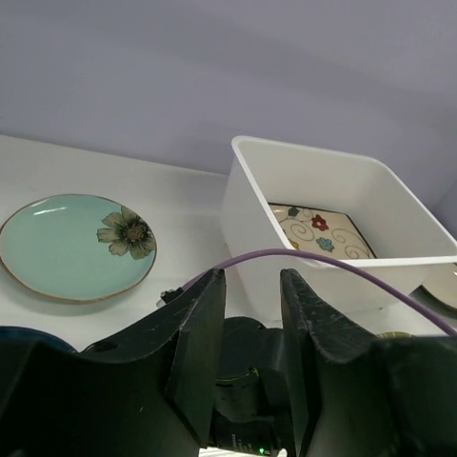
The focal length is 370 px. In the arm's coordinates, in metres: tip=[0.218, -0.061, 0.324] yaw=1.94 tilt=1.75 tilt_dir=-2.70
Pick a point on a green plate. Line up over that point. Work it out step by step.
Green plate: pixel (75, 248)
Where the gripper would land: below the image
Gap right in the image ~ -0.153 m
Gap up in the image ~ 0.276 m
Image right, in the arm's axes = (cos(yaw), sin(yaw)) = (cos(1.94), sin(1.94)) = (-0.361, 0.933)
Image up, in the arm's axes = (-sin(yaw), cos(yaw)) = (-0.933, -0.361)
Move = gap right * image right + gap up * image up = -0.153 * (-0.361, 0.933) + 0.276 * (-0.933, -0.361) = (-0.202, -0.242) m
Target = tip + move = (0.218, -0.061) + (-0.202, -0.242) = (0.016, -0.303) m
Length of the move = sqrt((-0.202)**2 + (-0.242)**2) = 0.315 m
Lined up before the move (within 0.02 m)? 0.315 >= 0.02, so no
